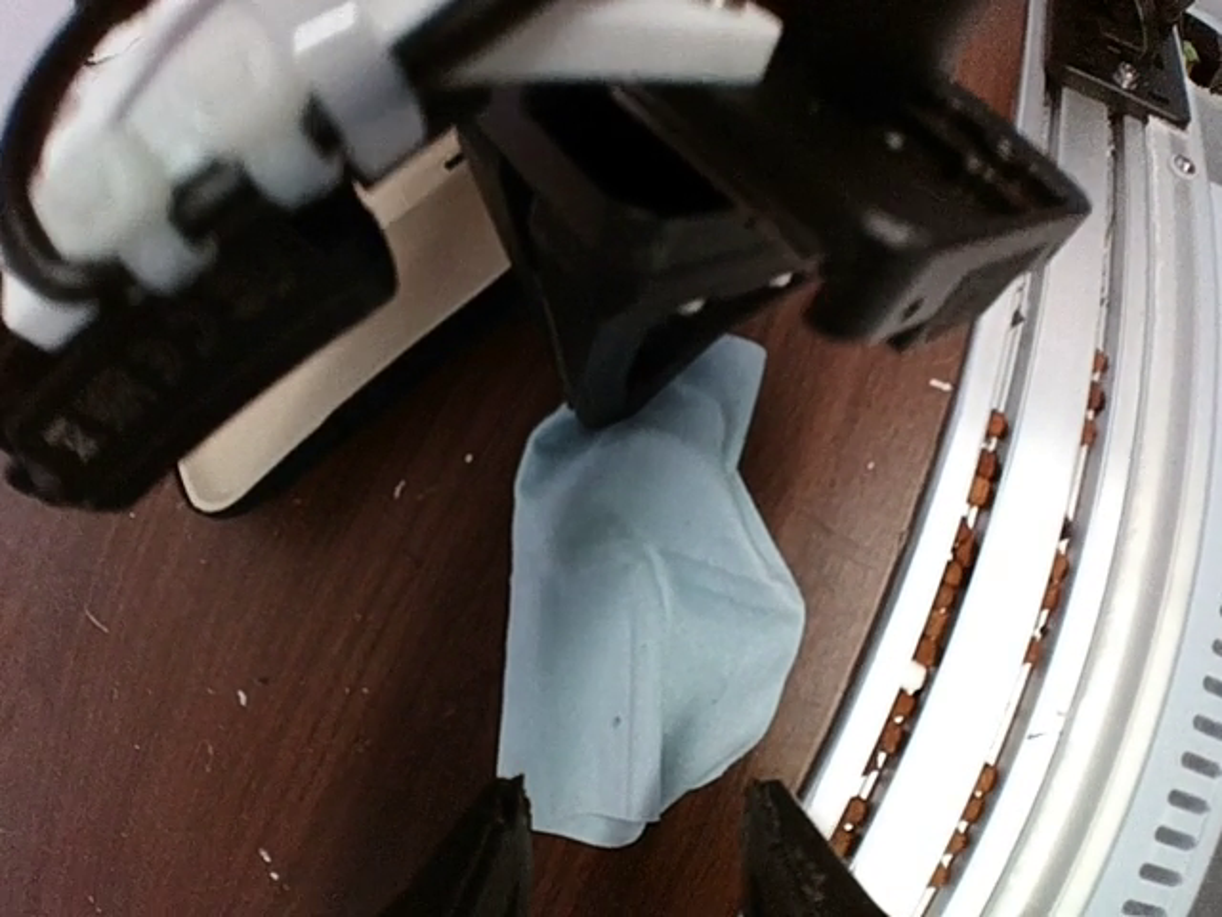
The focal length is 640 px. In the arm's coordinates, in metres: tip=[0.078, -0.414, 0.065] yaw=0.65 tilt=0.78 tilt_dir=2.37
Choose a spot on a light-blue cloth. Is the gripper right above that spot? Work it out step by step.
Light-blue cloth: at (659, 612)
Where the gripper would land: (666, 775)
Error right in the image ≈ -0.002 m
Error up in the image ≈ 0.039 m
Image right, in the arm's axes = (cos(yaw), sin(yaw)) = (cos(0.65), sin(0.65)) = (0.796, 0.605)
Image up, in the arm's axes = (-sin(yaw), cos(yaw)) = (-0.605, 0.796)
Move = error right × image right + error up × image up = -0.002 × (0.796, 0.605) + 0.039 × (-0.605, 0.796) = (-0.025, 0.030) m
Goal = tip + move = (0.078, -0.414) + (-0.025, 0.030) = (0.053, -0.384) m
Length of the move = √((-0.025)² + 0.030²) = 0.039 m
Lined up (within 0.02 m)? 0.039 ≥ 0.02, so no
